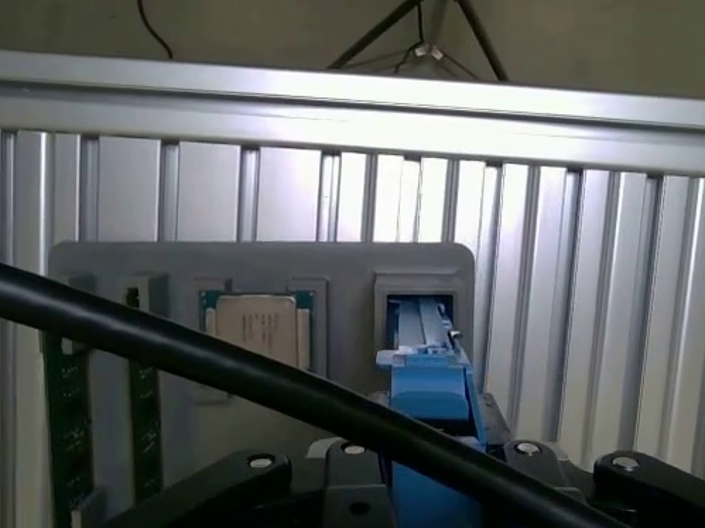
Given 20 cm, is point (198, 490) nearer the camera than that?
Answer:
yes
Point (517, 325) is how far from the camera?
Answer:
Point (517, 325) appears at a camera distance of 27.5 cm.
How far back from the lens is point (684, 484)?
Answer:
In this image, the depth of point (684, 484) is roughly 9.3 cm.
